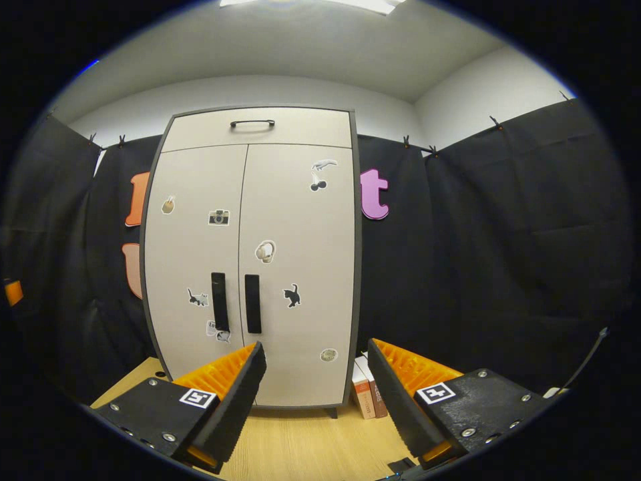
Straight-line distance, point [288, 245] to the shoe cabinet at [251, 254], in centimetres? Around 9.4 centimetres, point to point.
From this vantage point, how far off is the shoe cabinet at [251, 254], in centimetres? I'd estimate 48.8 centimetres.
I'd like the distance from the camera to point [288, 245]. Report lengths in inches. That's 19.3 inches.
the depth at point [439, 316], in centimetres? Approximately 102.9 centimetres.
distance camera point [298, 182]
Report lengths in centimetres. Around 50.1 centimetres.
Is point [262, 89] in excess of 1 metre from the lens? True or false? true
